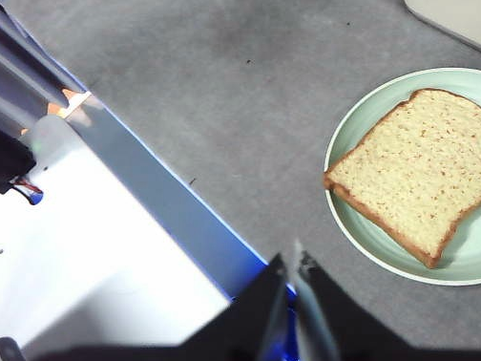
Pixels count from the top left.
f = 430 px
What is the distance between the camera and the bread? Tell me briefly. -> Depth: 36.2 cm.
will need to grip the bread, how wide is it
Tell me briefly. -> Roughly 10.9 cm.
